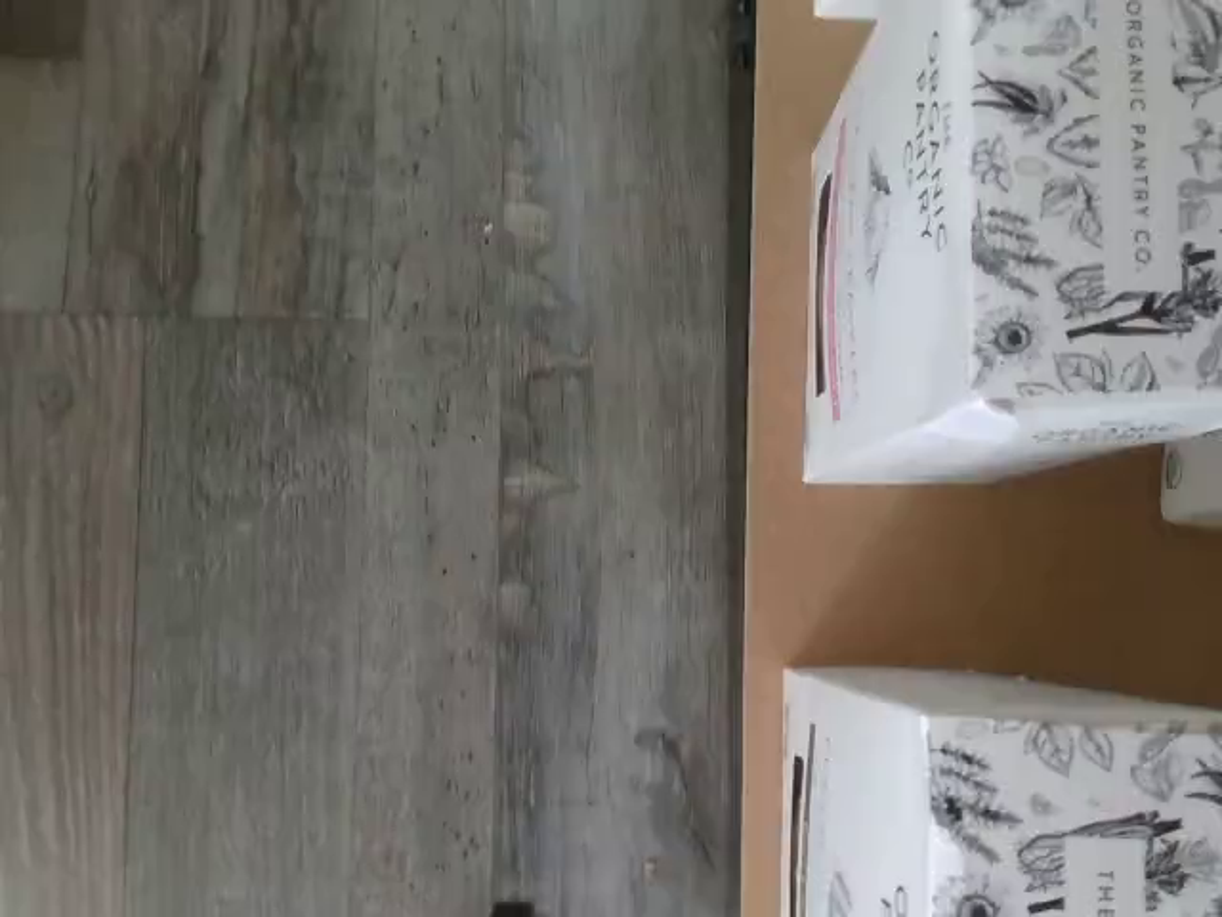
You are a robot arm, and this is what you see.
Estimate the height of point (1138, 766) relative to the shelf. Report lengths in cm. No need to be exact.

~19 cm

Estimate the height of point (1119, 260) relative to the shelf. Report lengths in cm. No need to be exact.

~19 cm

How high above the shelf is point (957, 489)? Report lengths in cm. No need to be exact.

~0 cm

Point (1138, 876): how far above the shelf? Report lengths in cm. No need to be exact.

~19 cm

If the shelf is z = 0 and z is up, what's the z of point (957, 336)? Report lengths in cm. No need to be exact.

~17 cm

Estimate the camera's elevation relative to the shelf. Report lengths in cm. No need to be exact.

~41 cm

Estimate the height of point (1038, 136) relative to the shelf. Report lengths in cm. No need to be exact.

~18 cm

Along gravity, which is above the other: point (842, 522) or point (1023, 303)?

point (1023, 303)

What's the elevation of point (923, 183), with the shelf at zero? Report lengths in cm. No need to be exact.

~16 cm

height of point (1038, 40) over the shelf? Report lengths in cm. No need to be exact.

~18 cm

